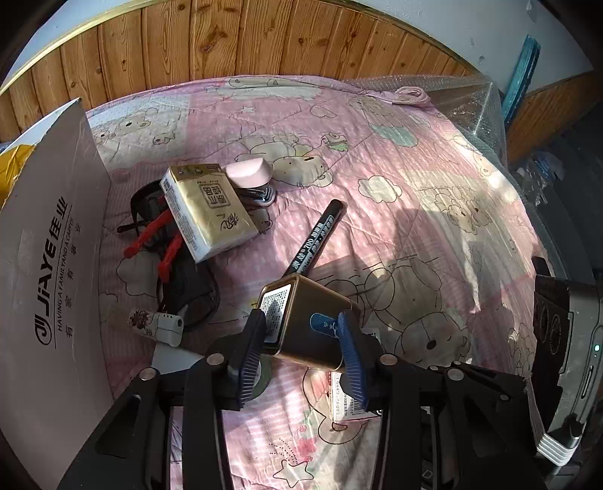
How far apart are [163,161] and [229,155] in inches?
3.30

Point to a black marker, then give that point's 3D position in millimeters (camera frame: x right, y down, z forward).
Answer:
(317, 238), at (14, -15, 201)

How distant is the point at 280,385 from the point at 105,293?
0.544 feet

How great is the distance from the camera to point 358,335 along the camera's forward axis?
9.6 cm

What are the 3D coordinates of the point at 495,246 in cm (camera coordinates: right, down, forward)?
(30.8, -1.4, 27.2)

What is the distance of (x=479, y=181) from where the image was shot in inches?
14.42

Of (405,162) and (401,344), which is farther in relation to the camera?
(405,162)

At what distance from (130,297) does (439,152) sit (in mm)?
538

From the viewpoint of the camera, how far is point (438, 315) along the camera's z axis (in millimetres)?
194

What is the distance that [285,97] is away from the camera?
0.357 meters

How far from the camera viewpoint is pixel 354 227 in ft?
0.741

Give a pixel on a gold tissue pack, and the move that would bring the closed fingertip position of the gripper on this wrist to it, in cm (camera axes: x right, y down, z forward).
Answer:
[207,211], offset (-6.8, -6.7, 2.7)

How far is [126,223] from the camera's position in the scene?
18.0 cm

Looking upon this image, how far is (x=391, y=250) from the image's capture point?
22.0 cm

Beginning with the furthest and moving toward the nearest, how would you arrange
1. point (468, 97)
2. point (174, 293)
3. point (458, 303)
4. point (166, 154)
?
1. point (468, 97)
2. point (166, 154)
3. point (458, 303)
4. point (174, 293)

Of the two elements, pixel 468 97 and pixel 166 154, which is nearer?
pixel 166 154

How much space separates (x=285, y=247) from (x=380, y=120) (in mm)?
358

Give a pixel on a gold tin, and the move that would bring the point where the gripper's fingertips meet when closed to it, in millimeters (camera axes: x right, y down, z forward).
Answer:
(313, 320), offset (7, 0, -10)

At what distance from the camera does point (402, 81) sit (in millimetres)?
432

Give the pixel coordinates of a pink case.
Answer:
[249,172]

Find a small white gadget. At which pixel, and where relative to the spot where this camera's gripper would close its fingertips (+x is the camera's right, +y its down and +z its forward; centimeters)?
[166,324], offset (-8.4, 0.9, -0.7)

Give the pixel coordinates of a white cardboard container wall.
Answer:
(57, 264)

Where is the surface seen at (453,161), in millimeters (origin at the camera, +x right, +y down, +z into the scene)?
(313, -193, 373)
